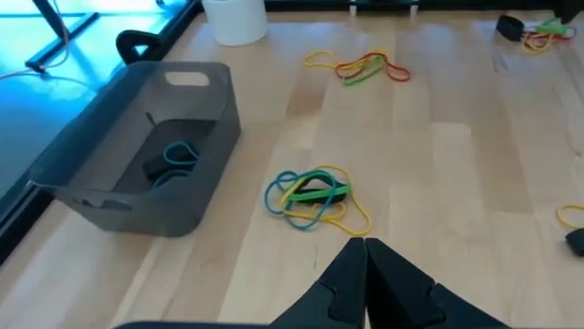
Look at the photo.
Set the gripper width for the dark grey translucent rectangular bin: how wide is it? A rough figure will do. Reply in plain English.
From the image, the width of the dark grey translucent rectangular bin is estimated at 17 cm.

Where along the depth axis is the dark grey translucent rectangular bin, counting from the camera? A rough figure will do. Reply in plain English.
The dark grey translucent rectangular bin lies at roughly 45 cm from the camera.

